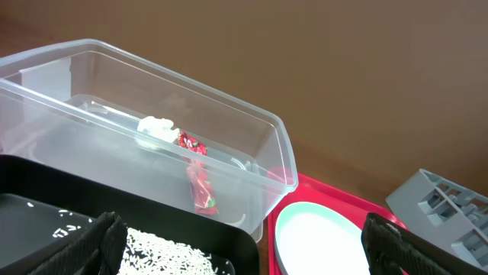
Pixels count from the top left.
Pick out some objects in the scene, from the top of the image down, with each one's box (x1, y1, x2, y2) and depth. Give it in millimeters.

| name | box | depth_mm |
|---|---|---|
| clear plastic container | [0, 40, 298, 233] | 281 |
| white crumpled item | [135, 116, 180, 150] | 347 |
| red candy wrapper | [178, 131, 218, 215] | 260 |
| black tray | [0, 155, 260, 275] | 236 |
| red tray | [268, 174, 406, 275] | 471 |
| white plate | [275, 202, 369, 275] | 352 |

